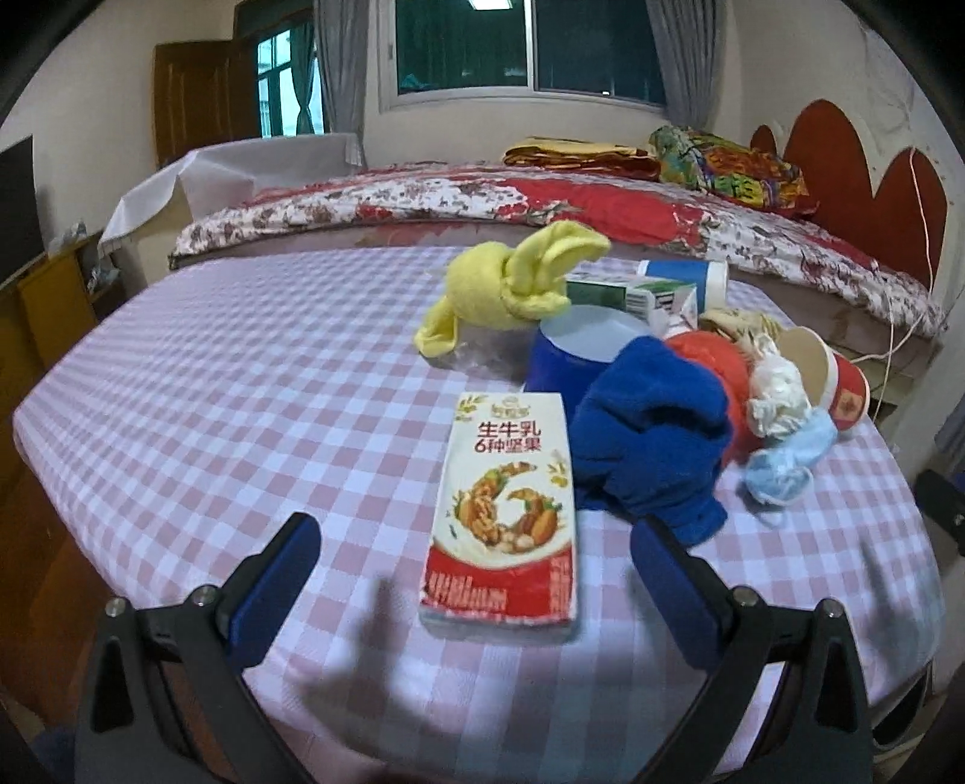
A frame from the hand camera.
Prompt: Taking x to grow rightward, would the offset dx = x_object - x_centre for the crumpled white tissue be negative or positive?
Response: positive

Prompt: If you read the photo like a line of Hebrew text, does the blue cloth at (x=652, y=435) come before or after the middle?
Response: before

